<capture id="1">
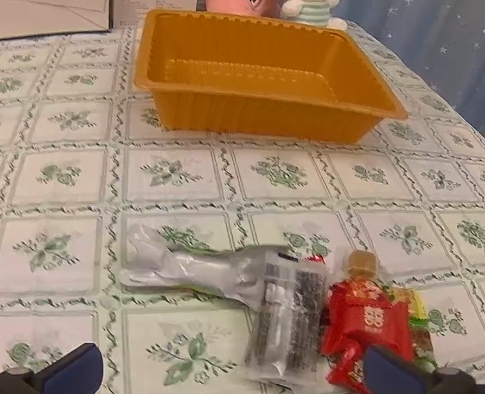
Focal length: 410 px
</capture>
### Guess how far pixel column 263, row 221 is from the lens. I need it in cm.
Approx. 33.1 centimetres.

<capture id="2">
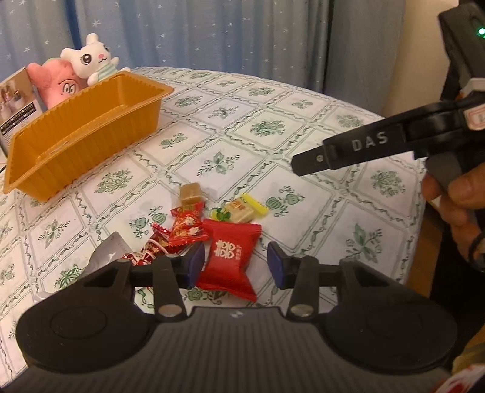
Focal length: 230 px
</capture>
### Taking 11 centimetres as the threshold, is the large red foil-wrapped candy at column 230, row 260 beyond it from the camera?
Yes.

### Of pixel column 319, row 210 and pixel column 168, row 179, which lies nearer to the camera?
Pixel column 319, row 210.

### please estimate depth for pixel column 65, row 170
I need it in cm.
Approx. 23.2 centimetres.

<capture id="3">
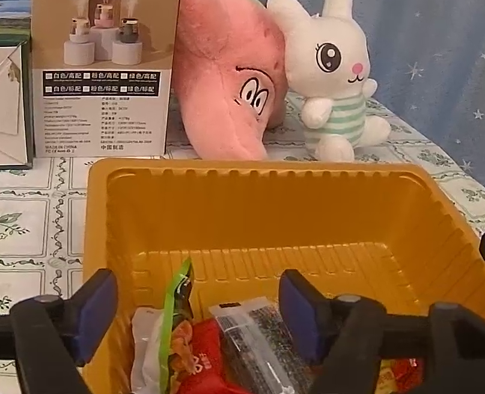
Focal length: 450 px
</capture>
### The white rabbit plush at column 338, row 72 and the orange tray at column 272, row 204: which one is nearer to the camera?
The orange tray.

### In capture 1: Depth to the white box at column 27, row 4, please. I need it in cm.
Approx. 50.4 centimetres.

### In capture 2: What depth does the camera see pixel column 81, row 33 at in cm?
Approx. 44.8 centimetres.

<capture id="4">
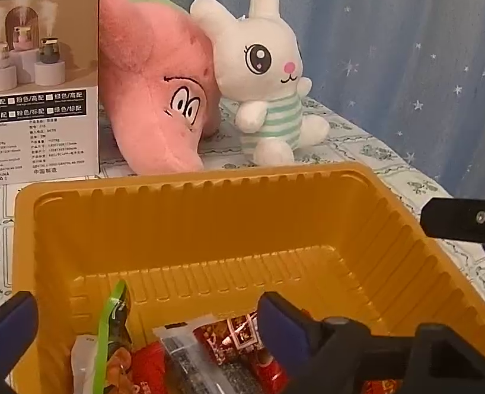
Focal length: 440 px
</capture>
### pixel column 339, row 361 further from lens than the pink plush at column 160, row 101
No.

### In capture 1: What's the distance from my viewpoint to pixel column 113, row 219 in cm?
Approx. 30.7 centimetres.

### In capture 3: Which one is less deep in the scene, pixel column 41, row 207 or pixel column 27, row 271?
Pixel column 27, row 271.

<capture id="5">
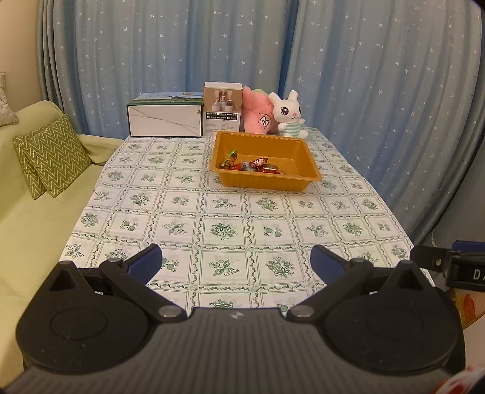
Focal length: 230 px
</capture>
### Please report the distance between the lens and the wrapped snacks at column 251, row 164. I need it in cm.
Approx. 60.0 centimetres.

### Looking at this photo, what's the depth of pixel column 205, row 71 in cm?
Approx. 96.5 centimetres.

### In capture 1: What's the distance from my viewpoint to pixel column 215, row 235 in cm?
Approx. 31.2 centimetres.

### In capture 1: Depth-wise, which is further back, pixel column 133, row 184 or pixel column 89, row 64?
Pixel column 89, row 64.

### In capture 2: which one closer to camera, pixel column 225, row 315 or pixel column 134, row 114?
Pixel column 225, row 315.

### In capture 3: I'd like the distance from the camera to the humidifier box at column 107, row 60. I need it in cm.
Approx. 37.7 centimetres.

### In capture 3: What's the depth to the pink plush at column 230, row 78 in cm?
Approx. 43.5 centimetres.

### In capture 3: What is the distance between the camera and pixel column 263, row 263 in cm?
Approx. 33.8 centimetres.

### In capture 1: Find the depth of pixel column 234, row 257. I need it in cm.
Approx. 25.9 centimetres.

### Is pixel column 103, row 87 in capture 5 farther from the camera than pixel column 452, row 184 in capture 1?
Yes.

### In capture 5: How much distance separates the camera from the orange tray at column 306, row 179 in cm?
Approx. 52.1 centimetres.

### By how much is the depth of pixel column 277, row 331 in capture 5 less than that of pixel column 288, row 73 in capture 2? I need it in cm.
102.3 centimetres.

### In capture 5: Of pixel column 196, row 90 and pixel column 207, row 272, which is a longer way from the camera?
Pixel column 196, row 90.

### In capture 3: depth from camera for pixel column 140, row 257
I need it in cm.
Approx. 31.8 centimetres.

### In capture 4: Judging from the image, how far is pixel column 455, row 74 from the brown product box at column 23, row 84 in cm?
Approx. 76.6 centimetres.

